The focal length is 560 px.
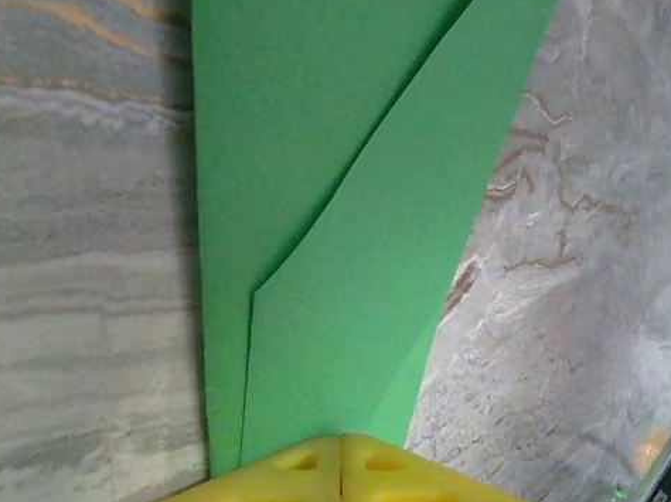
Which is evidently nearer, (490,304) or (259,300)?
(259,300)

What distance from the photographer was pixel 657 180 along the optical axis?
195 millimetres

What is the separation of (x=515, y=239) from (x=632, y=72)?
0.224 feet

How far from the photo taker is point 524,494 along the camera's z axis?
0.564ft

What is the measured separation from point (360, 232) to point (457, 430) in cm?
6.7

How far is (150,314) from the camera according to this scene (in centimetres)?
6.4

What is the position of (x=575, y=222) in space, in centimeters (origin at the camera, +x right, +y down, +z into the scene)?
(6.4, -0.8, 14.9)

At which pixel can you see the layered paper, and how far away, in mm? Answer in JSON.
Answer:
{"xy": [337, 201], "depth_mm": 80}

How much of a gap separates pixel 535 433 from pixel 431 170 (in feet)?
0.356

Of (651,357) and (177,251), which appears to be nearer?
(177,251)

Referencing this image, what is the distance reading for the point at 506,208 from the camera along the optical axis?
4.71 inches

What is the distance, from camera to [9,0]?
4.7cm

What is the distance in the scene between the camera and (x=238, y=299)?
2.80 inches

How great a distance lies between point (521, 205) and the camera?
0.408 ft

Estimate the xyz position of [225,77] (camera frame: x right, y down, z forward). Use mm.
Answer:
(-12, -20, 63)

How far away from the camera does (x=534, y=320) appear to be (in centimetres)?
14.5

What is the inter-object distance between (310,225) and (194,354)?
23 mm
